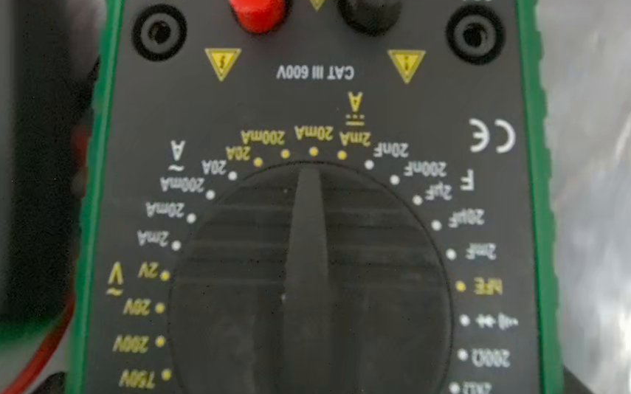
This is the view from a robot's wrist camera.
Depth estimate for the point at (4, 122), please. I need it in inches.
~3.6 in.
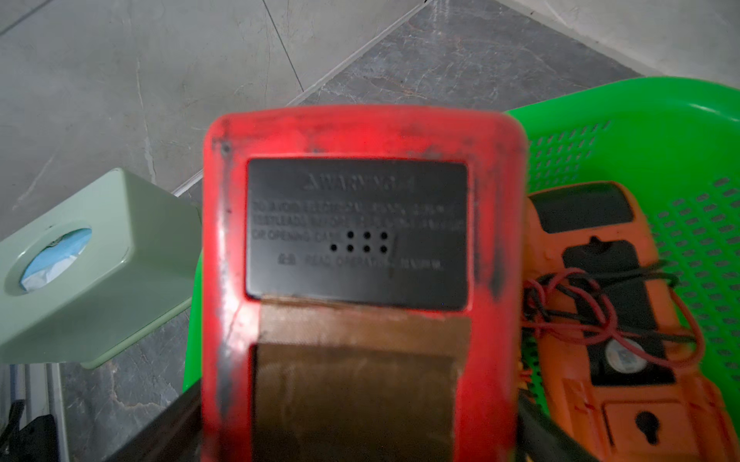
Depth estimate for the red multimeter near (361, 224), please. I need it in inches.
~2.3 in.
